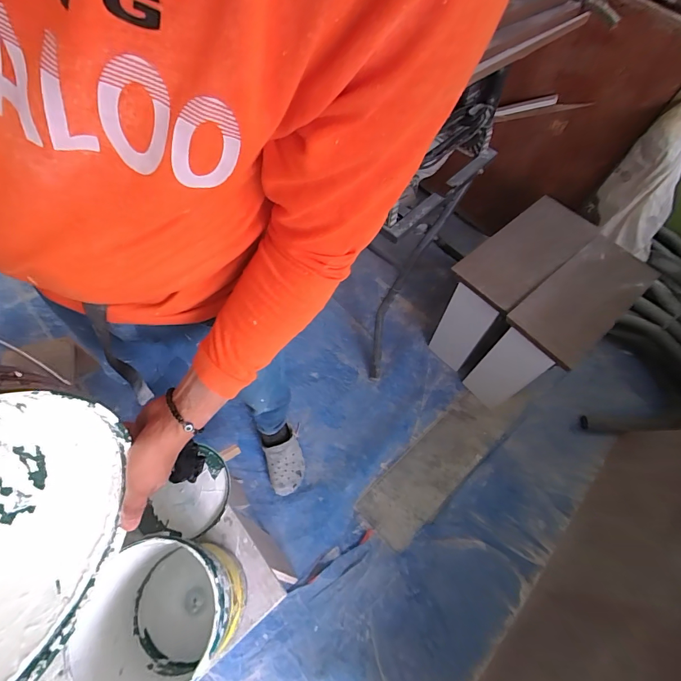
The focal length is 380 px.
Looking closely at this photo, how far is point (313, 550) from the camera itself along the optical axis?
109.1 centimetres

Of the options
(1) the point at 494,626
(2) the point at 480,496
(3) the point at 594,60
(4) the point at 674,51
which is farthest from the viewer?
(2) the point at 480,496

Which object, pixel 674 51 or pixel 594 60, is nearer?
pixel 674 51

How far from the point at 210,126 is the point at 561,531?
56.59 inches

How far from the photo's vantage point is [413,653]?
1.007m

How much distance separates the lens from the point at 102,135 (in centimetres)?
19.7

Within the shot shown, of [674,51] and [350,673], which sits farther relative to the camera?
[350,673]

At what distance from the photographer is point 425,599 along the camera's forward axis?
1067 millimetres

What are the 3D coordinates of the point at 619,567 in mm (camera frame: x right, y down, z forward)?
(752, 609, 1010)

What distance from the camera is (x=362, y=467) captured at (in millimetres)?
1192

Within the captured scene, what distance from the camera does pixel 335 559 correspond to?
3.576 ft

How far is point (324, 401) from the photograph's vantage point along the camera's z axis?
51.05 inches

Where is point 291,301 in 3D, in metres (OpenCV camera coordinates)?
(-0.049, -0.039, 0.375)

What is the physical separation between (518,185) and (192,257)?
1.175 meters

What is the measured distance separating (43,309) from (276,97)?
1.696 m

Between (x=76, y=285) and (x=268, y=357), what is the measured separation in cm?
18.2

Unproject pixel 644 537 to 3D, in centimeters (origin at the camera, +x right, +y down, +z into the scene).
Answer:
(80.3, 52.2, 99.3)

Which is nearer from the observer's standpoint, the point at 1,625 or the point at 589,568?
the point at 1,625

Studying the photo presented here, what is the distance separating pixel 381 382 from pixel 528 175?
822 mm

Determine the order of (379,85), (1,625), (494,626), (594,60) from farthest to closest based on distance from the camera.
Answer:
(494,626) > (594,60) > (1,625) > (379,85)

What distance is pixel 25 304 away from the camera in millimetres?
1449

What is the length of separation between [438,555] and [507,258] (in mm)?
885

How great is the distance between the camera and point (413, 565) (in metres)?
1.101
